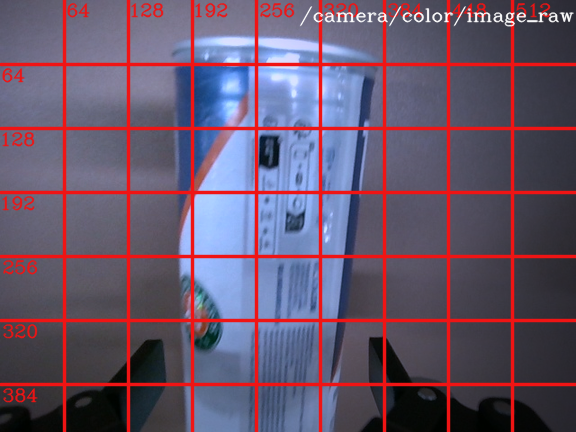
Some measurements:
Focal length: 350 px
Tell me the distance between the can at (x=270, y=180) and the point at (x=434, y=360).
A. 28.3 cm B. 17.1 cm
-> B.
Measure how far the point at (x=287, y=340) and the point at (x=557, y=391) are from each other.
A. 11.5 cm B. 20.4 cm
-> B.
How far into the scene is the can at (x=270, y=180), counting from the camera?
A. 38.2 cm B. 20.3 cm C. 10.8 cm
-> C.
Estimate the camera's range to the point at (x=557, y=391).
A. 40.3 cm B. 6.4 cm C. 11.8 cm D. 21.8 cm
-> D.
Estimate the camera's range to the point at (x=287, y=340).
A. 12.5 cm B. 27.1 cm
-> A.
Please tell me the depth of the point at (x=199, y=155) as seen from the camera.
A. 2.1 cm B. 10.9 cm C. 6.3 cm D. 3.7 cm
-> B.
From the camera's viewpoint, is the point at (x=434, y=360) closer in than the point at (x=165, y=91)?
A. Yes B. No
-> B.
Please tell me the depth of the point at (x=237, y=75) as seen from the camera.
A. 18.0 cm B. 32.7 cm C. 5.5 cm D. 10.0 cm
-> D.
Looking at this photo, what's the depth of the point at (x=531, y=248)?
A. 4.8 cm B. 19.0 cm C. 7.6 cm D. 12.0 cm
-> B.
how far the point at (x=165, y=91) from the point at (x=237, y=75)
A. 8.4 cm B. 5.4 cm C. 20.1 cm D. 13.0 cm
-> A.
